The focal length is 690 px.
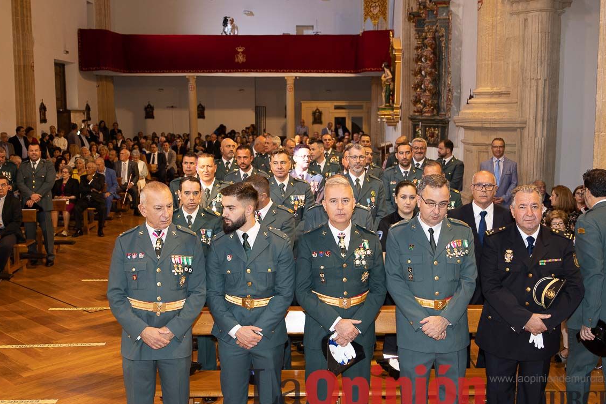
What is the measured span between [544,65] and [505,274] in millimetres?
5177

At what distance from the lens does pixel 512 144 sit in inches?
339

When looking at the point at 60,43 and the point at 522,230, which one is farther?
the point at 60,43

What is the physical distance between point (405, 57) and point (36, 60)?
8.80 metres

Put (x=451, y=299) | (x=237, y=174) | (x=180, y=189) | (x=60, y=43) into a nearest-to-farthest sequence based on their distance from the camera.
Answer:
(x=451, y=299) < (x=180, y=189) < (x=237, y=174) < (x=60, y=43)

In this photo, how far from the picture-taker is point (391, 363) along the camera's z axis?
4629 millimetres

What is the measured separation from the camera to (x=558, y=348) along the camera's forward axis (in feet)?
12.7

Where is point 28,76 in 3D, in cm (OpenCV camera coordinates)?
(-633, -289, 1586)

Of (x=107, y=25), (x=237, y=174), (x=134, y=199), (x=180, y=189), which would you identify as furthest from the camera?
(x=107, y=25)

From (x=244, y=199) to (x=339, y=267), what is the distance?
0.66 metres

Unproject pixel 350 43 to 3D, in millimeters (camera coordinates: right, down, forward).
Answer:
(1442, -4803, 20751)

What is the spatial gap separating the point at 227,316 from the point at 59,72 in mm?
16721

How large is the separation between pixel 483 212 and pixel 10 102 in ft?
43.0

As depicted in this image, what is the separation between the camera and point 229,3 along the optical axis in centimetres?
2480

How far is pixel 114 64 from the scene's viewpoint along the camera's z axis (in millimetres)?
20325

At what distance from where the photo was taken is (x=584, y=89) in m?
8.59

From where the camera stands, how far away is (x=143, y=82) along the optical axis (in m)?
24.7

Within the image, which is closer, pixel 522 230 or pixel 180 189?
pixel 522 230

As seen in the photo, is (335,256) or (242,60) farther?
(242,60)

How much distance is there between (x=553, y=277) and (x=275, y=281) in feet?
5.08

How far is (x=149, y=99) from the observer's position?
973 inches

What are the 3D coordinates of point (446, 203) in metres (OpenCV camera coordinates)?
(0.80, 0.01, 3.82)

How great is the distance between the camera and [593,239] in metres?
3.99
